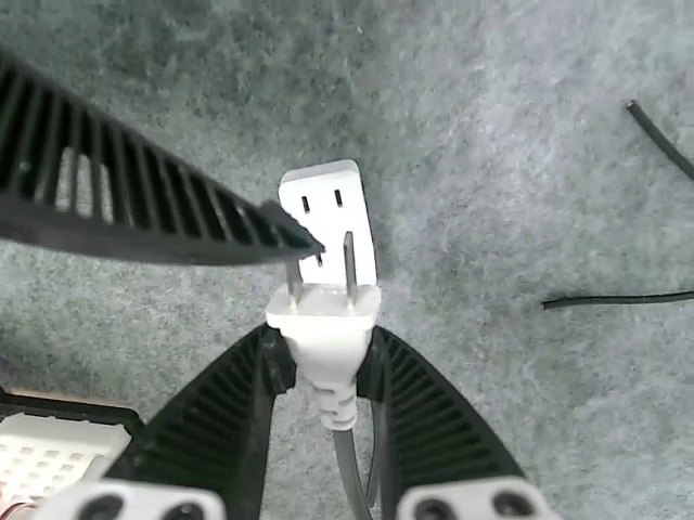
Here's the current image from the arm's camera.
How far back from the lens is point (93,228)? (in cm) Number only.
7
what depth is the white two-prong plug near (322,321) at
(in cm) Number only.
12
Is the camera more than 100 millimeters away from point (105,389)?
Yep
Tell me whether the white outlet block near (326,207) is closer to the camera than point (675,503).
Yep
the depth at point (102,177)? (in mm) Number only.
78
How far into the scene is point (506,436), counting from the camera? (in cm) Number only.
25
